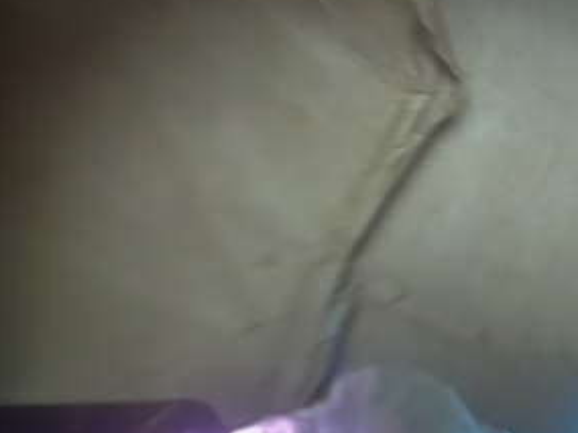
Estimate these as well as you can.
A straight line from the surface at <528, 238> to the surface at <233, 149> would be 6 centimetres long.
Measured point to point, the surface at <133, 80> and the surface at <564, 299> are 9 centimetres apart.
In camera coordinates, the surface at <247, 360> has a depth of 13 centimetres.
The camera sees the surface at <133, 80> at a depth of 13 centimetres.
In this image, the depth of the surface at <564, 299> is roughly 12 centimetres.
Measured from the camera, the surface at <233, 149> is 13 centimetres away.
The surface at <401, 297> lies at roughly 12 centimetres from the camera.
